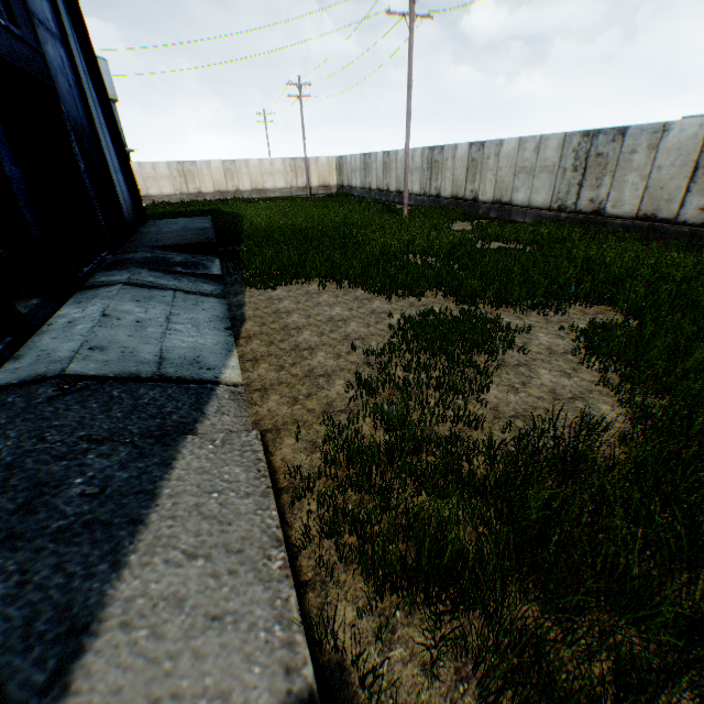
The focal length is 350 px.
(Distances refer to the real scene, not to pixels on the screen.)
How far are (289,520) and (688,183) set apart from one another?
1507 cm

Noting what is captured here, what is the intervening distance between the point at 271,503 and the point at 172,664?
131 cm

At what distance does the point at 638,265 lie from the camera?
9.20m

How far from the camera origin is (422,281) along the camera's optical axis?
877 cm

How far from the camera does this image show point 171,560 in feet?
8.69

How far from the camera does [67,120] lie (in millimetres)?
9828

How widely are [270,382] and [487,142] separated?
18788 mm

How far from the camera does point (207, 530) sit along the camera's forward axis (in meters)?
2.92

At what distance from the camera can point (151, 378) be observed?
4953 millimetres

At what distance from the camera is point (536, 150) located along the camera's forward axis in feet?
51.2

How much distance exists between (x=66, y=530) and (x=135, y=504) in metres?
0.47

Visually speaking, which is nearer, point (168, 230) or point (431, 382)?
point (431, 382)

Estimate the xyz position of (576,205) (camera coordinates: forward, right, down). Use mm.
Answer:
(14375, 9187, -5997)

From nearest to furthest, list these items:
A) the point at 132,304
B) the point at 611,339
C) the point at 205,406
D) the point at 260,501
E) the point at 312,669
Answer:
the point at 312,669, the point at 260,501, the point at 205,406, the point at 611,339, the point at 132,304

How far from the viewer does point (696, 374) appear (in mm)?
4938

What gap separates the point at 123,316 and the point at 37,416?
3.24 metres

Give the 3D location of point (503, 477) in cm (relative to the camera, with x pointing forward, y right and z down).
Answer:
(329, 142, 118)

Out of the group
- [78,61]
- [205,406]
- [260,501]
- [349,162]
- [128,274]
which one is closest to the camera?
[260,501]

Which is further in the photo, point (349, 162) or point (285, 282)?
point (349, 162)

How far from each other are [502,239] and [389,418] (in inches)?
472

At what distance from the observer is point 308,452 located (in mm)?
4105

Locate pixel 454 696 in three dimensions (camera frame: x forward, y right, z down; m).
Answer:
(2.19, 0.64, 2.15)

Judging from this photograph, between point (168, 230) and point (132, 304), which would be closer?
point (132, 304)
